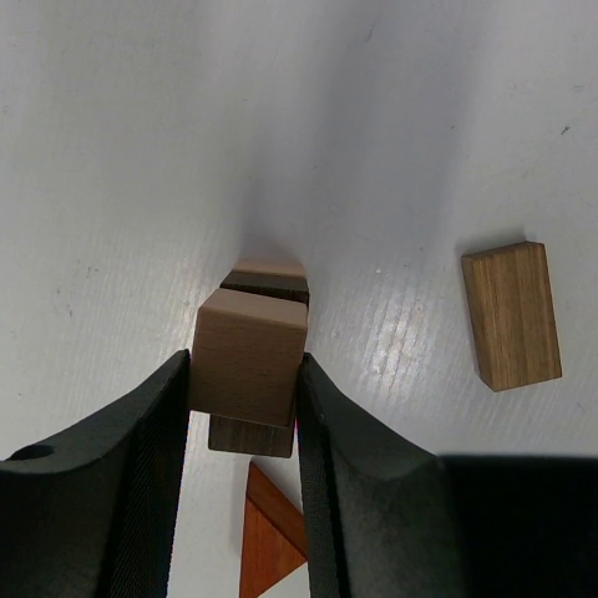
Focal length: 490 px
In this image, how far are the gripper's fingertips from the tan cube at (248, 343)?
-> 1.4 centimeters
